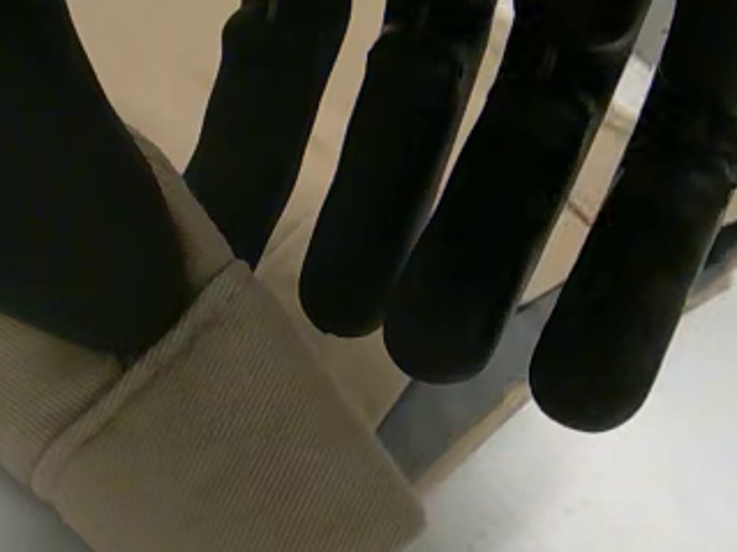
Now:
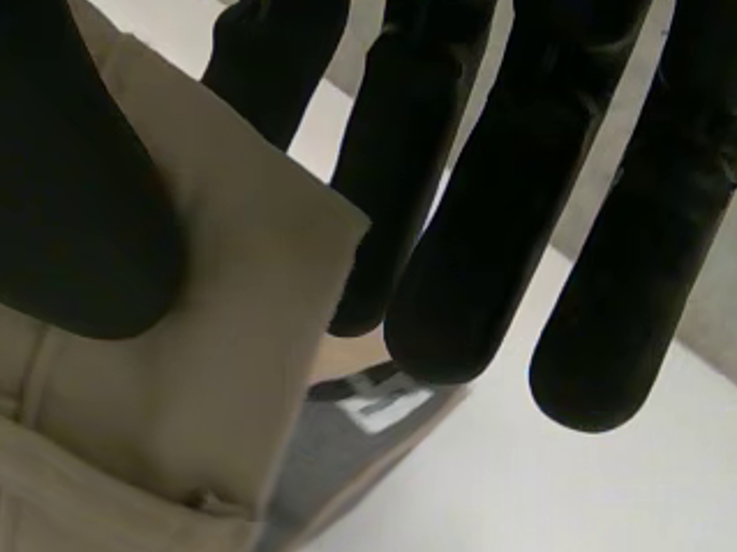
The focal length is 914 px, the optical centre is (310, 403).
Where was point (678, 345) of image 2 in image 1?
out of view
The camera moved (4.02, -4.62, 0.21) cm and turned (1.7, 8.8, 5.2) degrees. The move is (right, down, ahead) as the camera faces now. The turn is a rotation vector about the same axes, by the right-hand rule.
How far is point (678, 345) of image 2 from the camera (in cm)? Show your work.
Match in image 1: out of view, so can't triangulate
Estimated depth ~ 64.0 cm
